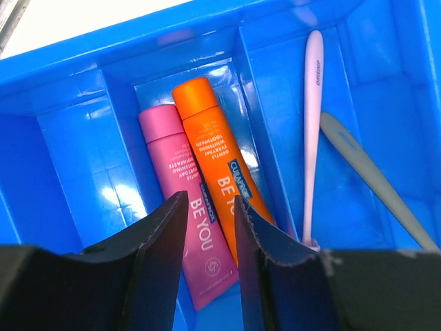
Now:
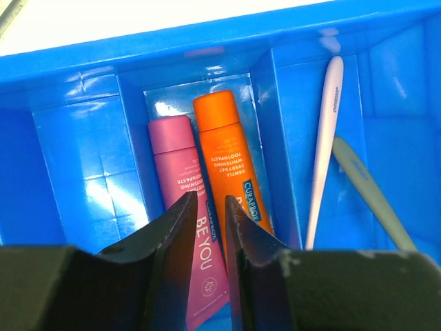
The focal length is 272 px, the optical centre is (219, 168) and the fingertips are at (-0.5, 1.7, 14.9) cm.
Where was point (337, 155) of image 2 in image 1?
[324, 129]
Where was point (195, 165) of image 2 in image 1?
[185, 149]
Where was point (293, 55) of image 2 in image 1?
[269, 33]
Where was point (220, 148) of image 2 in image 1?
[202, 132]
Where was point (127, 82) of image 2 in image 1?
[112, 76]
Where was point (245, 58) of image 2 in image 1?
[219, 40]
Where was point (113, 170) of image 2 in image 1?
[113, 163]
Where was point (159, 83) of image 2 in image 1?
[146, 76]
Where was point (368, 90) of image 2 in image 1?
[350, 59]
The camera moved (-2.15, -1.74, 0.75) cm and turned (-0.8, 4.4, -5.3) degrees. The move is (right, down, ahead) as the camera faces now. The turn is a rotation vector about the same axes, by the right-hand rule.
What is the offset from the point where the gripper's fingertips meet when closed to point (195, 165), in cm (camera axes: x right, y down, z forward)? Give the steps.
In image 1: (185, 149)
Lens distortion: small
With the camera's turn undone = (185, 149) rotated by (0.8, -4.4, 5.3) degrees = (166, 141)
Parallax in x = 166 - 195 = -29 px
Pixels from centre = 166 - 219 = -53 px
Depth = (focal length * move right - pixels from centre * move ahead) / parallax = (272 * (-2.15) - (-53) * 0.75) / (-29) = (-584.8 - (-39.75)) / (-29) = -545.05 / (-29) = 18.8 cm
Right of the camera = (x - centre x) * depth / focal length = (195 - 219) * 18.8 / 272 = -1.7 cm
Down from the camera = (y - centre y) * depth / focal length = (165 - 168) * 18.8 / 272 = -0.2 cm
From the fingertips = (right, down, depth) - fingertips = (-1.7, -0.2, 18.8) - (-0.5, 1.7, 14.9) = (-1.2, -1.9, 3.9) cm
Is that point where the fingertips would close? no
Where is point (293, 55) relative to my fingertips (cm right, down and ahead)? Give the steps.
In image 1: (269, 33)
Lens distortion: small
With the camera's turn undone = (269, 33) rotated by (0.8, -4.4, 5.3) degrees = (260, 34)
Parallax in x = 260 - 293 = -33 px
Pixels from centre = 260 - 219 = 41 px
Depth = (focal length * move right - pixels from centre * move ahead) / parallax = (272 * (-2.15) - 41 * 0.75) / (-33) = (-584.8 - 30.75) / (-33) = -615.55 / (-33) = 18.7 cm
Right of the camera = (x - centre x) * depth / focal length = (293 - 219) * 18.7 / 272 = 5.1 cm
Down from the camera = (y - centre y) * depth / focal length = (55 - 168) * 18.7 / 272 = -7.8 cm
From the fingertips = (right, down, depth) - fingertips = (5.1, -7.8, 18.7) - (-0.5, 1.7, 14.9) = (5.6, -9.5, 3.8) cm
Is that point where the fingertips would close? no
